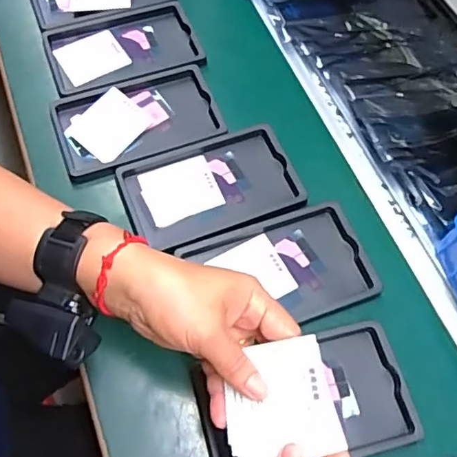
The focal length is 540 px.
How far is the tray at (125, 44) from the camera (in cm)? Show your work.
Endpoints: (50, 66), (192, 31)
Physical size ~ 16.2 cm
Size in the image = sqrt((192 - 50)**2 + (66 - 31)**2) = 146 px
Depth = focal length * physical size / size in the image = 540 * 16.2 / 146 = 59.9 cm
